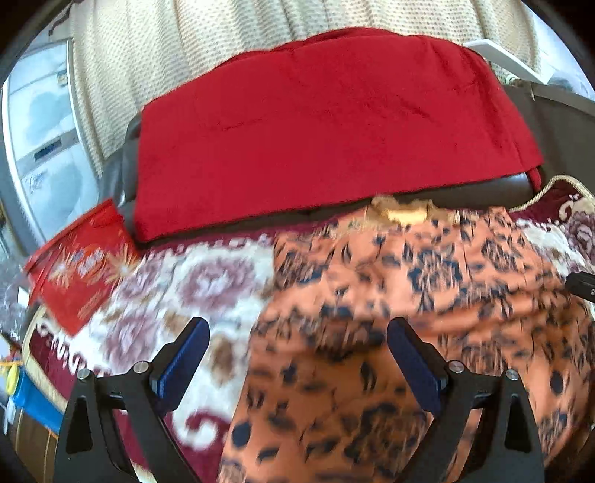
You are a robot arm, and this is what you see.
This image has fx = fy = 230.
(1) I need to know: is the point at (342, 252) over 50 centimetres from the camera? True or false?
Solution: false
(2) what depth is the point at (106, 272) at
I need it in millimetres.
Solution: 414 millimetres
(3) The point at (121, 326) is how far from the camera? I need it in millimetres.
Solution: 301 millimetres
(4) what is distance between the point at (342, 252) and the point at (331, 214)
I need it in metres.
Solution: 0.173 metres
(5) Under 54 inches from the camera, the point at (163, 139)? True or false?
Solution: true
